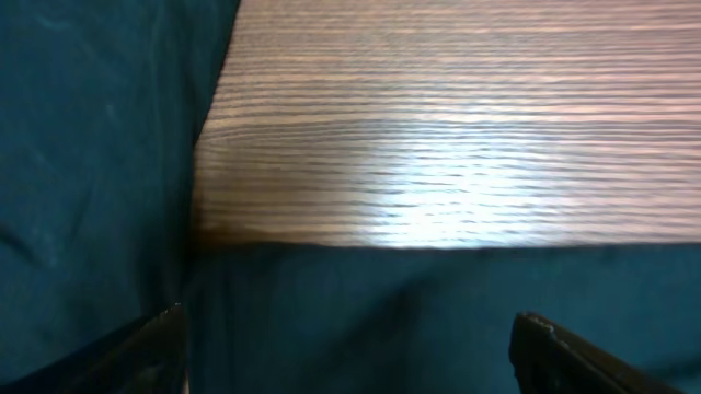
How far off are the gripper fingertips from the black garment seen at (x=320, y=319)? Tell me briefly. Close to 0.065 metres.
